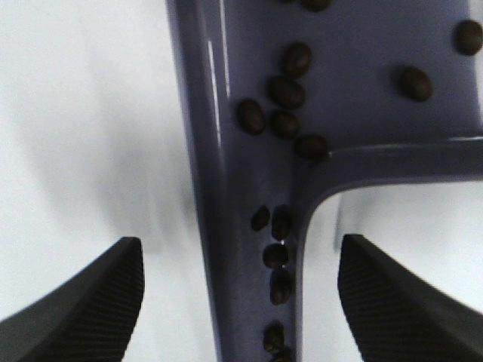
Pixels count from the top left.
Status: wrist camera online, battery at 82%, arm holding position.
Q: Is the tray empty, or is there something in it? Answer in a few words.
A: Small dark pieces in it
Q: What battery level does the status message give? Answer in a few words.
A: 82%
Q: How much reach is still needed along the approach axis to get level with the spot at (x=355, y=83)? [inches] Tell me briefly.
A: 0.7 inches more.
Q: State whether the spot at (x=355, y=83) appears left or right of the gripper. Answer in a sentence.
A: That's right.
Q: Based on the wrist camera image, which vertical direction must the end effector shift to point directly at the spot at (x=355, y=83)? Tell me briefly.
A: Up, in the image.
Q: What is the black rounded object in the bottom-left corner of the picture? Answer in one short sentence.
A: It is one of the gripper's fingers.
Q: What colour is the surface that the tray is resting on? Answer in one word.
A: White
